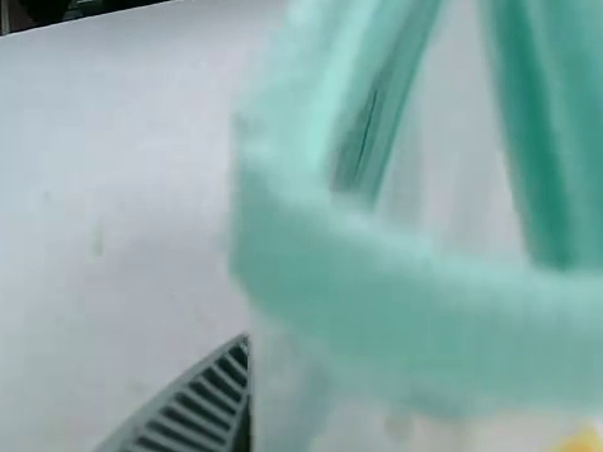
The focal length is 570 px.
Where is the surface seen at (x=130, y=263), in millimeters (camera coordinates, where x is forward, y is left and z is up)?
(284, 83, -18)

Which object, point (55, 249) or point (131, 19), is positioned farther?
point (131, 19)

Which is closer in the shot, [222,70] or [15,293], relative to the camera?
[15,293]

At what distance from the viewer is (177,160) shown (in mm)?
320

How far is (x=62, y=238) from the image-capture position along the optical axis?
0.30 m

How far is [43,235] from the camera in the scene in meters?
0.30

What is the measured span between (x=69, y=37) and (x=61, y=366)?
24.0cm

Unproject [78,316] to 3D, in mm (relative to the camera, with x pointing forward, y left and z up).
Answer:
(270, 102, -42)

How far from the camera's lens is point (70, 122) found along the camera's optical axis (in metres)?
0.35

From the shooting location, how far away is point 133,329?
26.3cm

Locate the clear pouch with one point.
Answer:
[470, 326]

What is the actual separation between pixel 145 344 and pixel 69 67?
0.21m

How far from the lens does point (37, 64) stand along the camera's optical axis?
38.2cm

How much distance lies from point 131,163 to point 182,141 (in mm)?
30

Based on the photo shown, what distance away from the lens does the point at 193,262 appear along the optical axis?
28.0 cm

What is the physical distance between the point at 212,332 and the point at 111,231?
81 mm

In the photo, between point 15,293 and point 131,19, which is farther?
point 131,19

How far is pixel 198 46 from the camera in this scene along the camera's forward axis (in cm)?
37.6
